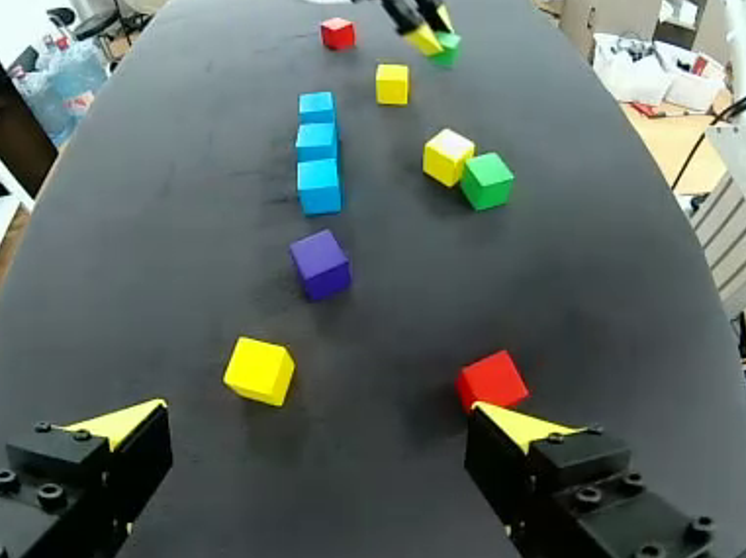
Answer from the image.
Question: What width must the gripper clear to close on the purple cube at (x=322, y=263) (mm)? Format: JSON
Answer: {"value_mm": 31}

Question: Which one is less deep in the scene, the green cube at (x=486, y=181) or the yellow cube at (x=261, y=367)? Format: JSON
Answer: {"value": "yellow cube"}

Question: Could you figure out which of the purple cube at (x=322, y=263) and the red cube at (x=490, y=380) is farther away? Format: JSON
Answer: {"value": "purple cube"}

